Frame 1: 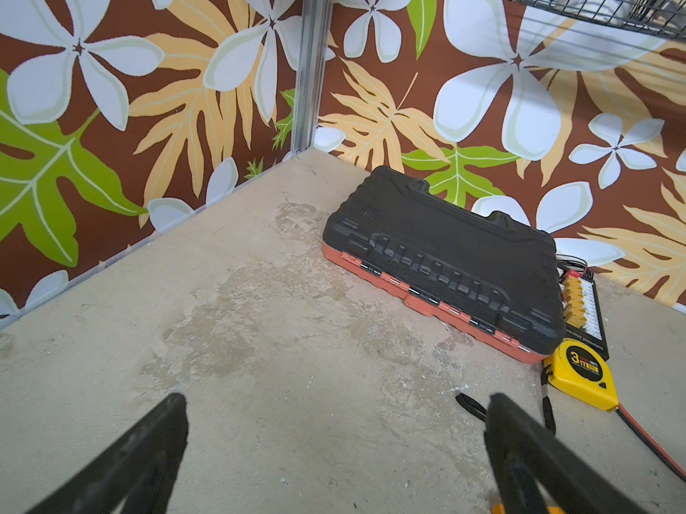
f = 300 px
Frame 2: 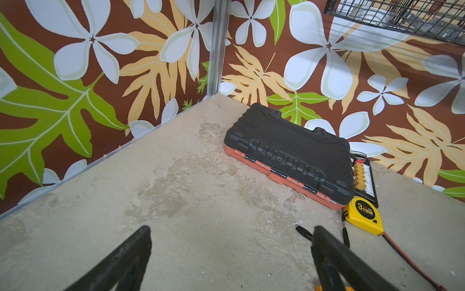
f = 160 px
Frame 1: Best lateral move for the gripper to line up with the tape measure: right.
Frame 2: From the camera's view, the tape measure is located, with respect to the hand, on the right.
